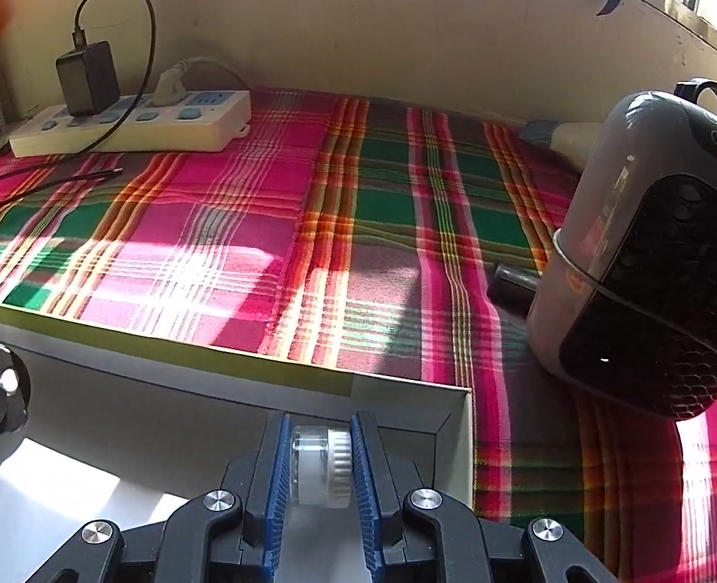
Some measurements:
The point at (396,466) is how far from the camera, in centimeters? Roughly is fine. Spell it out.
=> Nine centimetres.
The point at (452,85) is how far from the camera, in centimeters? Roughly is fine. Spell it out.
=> Thirty-five centimetres.
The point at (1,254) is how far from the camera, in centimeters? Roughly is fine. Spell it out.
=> Nineteen centimetres.
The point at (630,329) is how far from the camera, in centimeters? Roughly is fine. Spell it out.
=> Thirteen centimetres.
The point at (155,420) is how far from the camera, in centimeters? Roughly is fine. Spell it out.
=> Thirteen centimetres.
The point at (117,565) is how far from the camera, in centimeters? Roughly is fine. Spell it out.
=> Five centimetres.
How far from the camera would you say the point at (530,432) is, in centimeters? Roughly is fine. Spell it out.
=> Fifteen centimetres.
